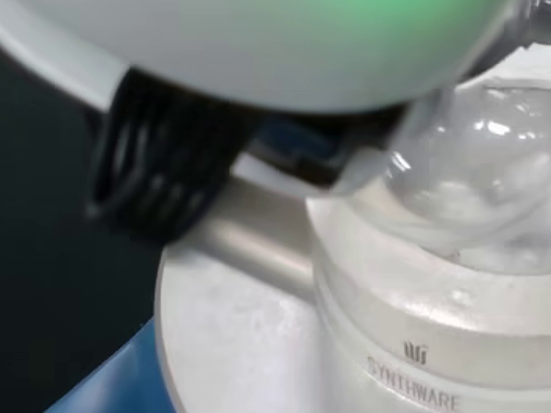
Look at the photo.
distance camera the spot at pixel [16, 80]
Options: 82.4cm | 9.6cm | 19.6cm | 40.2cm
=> 40.2cm
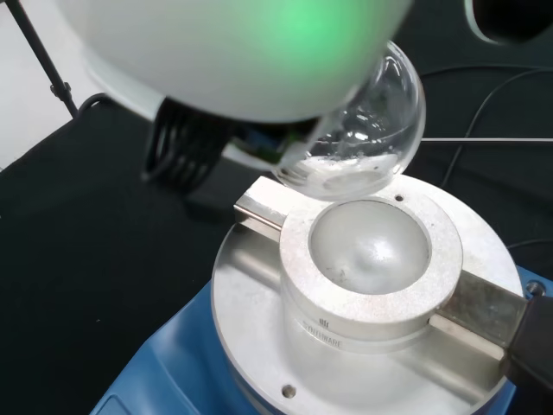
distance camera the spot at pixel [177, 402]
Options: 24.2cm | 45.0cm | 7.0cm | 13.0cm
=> 24.2cm
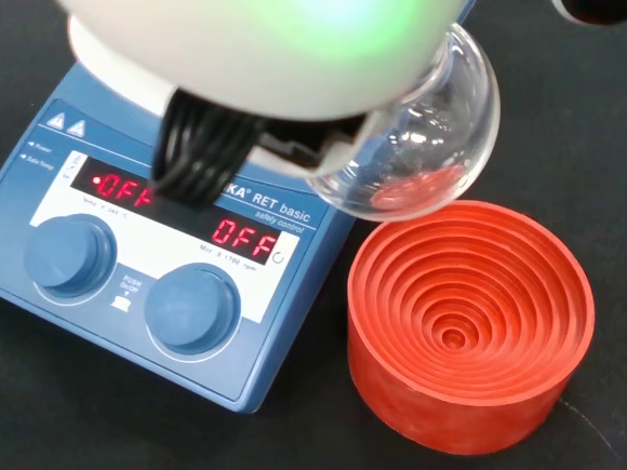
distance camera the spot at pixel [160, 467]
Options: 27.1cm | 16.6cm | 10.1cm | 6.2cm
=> 27.1cm
